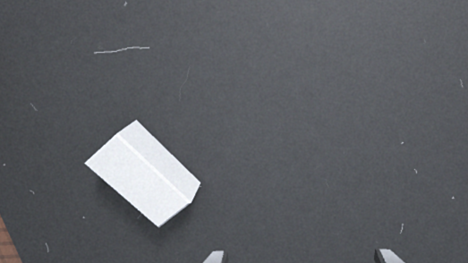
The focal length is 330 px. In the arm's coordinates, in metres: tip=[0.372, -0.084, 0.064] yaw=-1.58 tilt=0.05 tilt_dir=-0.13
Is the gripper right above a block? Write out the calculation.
Block: at (145, 173)
Spot straight below the gripper: (291, 167)
Offset right in the image ~ -0.097 m
Offset up in the image ~ 0.011 m
Image right, in the arm's axes = (cos(yaw), sin(yaw)) = (cos(-1.58), sin(-1.58)) = (-0.009, -1.000)
Image up, in the arm's axes = (-sin(yaw), cos(yaw)) = (1.000, -0.009)
Move = offset right * image right + offset up * image up = -0.097 * (-0.009, -1.000) + 0.011 * (1.000, -0.009) = (0.012, 0.097) m
Target = tip + move = (0.372, -0.084) + (0.012, 0.097) = (0.384, 0.013) m
Length of the move = sqrt(0.012**2 + 0.097**2) = 0.098 m
Lined up (within 0.02 m)? 0.098 >= 0.02, so no
